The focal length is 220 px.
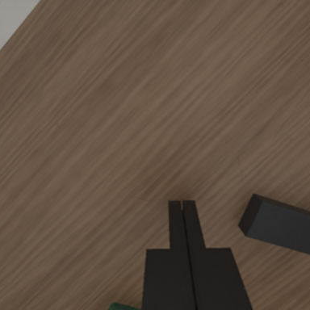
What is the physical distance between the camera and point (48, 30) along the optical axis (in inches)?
4.74

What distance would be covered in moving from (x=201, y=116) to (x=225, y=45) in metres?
0.04

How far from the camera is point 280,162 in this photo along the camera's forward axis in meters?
0.14

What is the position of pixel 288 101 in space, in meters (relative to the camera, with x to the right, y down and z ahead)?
(0.082, -0.033, 0.135)

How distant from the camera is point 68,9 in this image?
0.388 feet

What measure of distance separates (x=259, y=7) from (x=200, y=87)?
52 millimetres

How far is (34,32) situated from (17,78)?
27 mm

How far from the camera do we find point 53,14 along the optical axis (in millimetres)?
119

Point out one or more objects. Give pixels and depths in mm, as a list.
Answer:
- block (293, 227): 142 mm

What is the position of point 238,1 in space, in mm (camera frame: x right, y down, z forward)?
(45, -83, 120)

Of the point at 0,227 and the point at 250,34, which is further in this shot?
the point at 0,227

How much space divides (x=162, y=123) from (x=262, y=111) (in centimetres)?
6.2

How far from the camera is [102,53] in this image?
0.12 metres

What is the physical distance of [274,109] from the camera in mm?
136

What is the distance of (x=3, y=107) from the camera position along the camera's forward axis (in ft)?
0.42

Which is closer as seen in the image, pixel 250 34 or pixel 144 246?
pixel 250 34

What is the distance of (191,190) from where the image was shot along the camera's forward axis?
0.482ft
